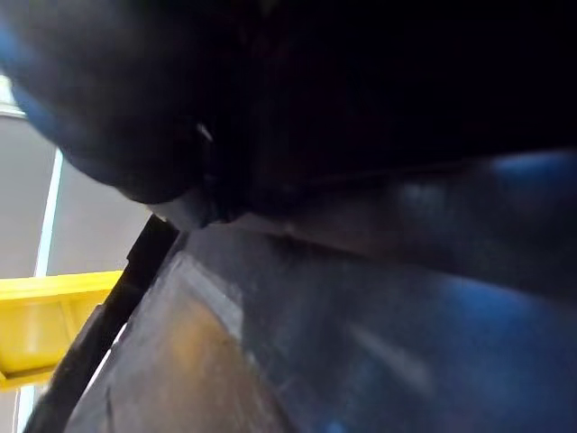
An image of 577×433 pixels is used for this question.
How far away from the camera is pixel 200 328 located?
0.334ft

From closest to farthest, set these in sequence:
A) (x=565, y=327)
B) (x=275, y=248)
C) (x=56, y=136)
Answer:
(x=565, y=327)
(x=56, y=136)
(x=275, y=248)

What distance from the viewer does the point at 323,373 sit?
0.226 feet

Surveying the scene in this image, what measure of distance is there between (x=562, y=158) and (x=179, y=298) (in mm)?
110

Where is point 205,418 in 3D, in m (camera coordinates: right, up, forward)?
(-0.020, -0.056, 0.084)

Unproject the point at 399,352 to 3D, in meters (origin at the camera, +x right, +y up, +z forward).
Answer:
(0.025, -0.024, 0.056)

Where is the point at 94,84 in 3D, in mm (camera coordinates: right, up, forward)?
(-32, 26, 51)

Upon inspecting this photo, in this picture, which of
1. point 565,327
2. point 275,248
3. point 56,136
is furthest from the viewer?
point 275,248

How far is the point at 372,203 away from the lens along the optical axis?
67mm

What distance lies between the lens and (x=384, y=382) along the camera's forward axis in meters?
0.06

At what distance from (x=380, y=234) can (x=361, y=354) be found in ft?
0.09

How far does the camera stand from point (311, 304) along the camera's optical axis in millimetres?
79

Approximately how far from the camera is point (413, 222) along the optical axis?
6.1 cm

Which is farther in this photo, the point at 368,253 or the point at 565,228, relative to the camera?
the point at 368,253

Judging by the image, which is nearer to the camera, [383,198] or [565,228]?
[565,228]

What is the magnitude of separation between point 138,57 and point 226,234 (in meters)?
0.07

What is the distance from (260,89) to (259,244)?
51mm

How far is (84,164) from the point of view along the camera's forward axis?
0.232ft

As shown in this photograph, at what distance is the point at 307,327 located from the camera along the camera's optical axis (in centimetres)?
7.7

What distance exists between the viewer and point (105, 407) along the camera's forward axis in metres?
0.09

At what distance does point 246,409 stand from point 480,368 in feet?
0.18

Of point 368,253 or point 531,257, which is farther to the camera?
point 368,253

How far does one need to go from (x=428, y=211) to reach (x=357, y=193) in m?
0.02
